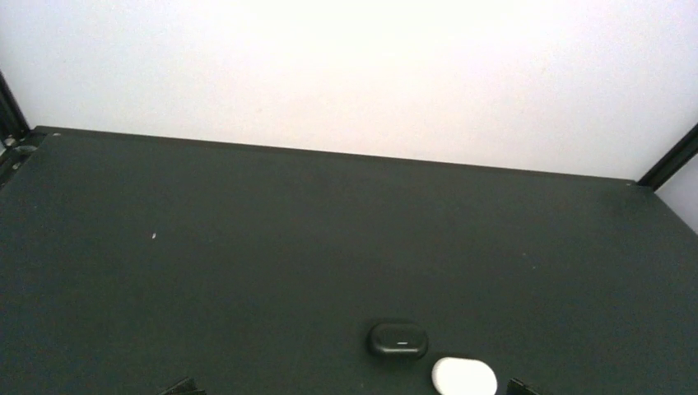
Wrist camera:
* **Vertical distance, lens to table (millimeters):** 371
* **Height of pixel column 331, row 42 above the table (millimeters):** 180
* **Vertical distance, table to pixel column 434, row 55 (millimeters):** 184
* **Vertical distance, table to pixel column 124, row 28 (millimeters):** 159
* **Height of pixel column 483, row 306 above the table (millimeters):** 0
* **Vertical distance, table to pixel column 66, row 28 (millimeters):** 148
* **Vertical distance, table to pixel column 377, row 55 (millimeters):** 171
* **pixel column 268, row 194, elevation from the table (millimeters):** 0
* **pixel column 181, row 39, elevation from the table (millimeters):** 155
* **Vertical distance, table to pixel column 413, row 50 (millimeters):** 187
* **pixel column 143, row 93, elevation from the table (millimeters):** 67
